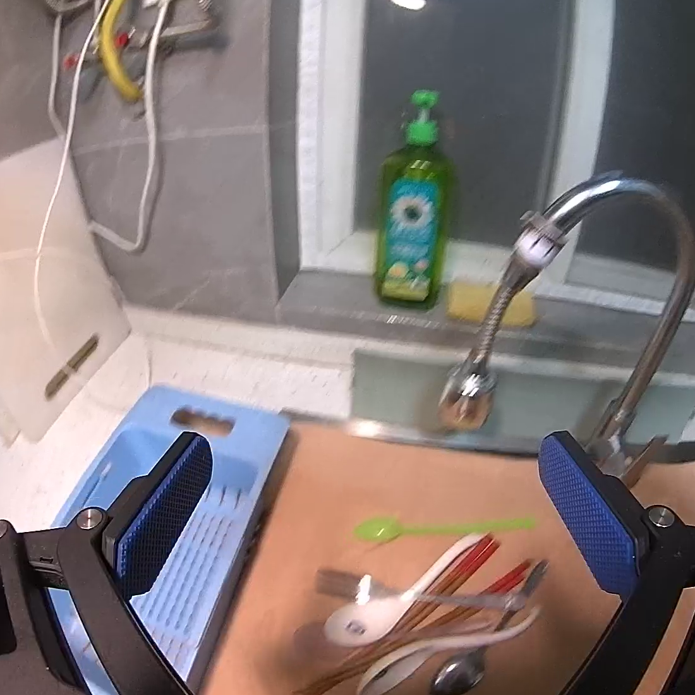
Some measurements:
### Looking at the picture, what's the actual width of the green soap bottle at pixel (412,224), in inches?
3.4 inches.

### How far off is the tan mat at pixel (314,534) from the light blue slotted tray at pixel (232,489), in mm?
102 millimeters.

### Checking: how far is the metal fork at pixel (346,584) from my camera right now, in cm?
27.6 centimeters.

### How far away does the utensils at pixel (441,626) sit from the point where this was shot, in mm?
243 millimeters.

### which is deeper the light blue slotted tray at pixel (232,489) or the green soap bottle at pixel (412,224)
The green soap bottle.

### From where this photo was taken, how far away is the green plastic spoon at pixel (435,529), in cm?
32.3 centimeters.

